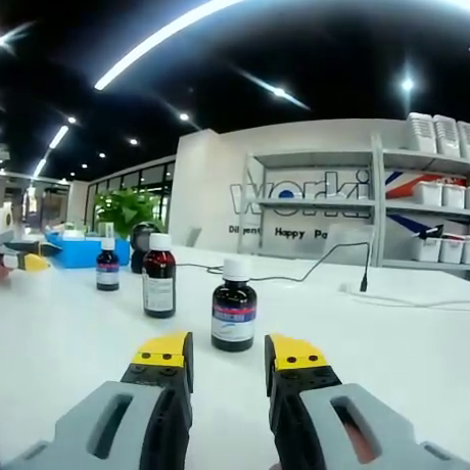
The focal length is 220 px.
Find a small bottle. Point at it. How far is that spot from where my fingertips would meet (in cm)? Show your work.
Where the fingertips would meet: pixel (254, 320), depth ≈ 12.8 cm
Small bottle: pixel (233, 298), depth ≈ 20.2 cm
Forward = object depth − fingertip depth = 20.2 − 12.8 = 7.4 cm
Right of the fingertips ≈ -1.5 cm
Down from the fingertips ≈ 0.9 cm
Distance = √(forward² + right² + down²) = √(7.4² + (-1.5)² + 0.9²) = 7.6 cm
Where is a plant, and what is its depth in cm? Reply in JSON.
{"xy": [124, 208], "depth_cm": 80.5}
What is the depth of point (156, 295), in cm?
26.1
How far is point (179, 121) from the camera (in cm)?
340.5
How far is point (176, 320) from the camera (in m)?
0.266
